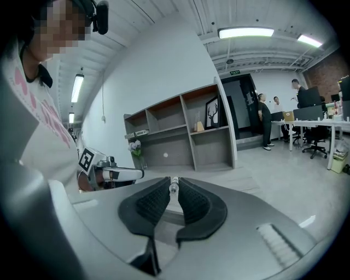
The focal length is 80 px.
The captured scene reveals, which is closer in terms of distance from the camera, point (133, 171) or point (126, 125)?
point (133, 171)

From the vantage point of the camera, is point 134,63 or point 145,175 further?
point 134,63

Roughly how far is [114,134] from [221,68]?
3.584 m

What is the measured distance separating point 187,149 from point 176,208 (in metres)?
0.473

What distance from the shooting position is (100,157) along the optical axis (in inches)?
8.23

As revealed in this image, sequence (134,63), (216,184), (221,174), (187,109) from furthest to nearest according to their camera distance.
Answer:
(134,63), (187,109), (221,174), (216,184)

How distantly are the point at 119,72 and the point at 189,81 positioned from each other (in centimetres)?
128.3

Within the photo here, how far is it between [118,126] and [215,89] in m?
1.345

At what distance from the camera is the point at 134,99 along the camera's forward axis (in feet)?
3.053

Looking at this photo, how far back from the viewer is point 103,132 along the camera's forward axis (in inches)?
57.74

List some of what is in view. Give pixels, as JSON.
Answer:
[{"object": "pen", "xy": [173, 188]}]

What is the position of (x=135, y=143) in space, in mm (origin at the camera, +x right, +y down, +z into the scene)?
(-335, 65, 679)

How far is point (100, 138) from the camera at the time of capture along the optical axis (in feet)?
5.179

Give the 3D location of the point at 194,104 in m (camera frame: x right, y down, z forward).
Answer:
(0.159, -0.256, 0.628)

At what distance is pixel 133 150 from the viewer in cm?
71.0

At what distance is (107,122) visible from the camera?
4.400 ft

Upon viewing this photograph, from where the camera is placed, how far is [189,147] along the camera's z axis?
0.689 metres

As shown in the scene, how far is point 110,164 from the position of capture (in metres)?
0.212
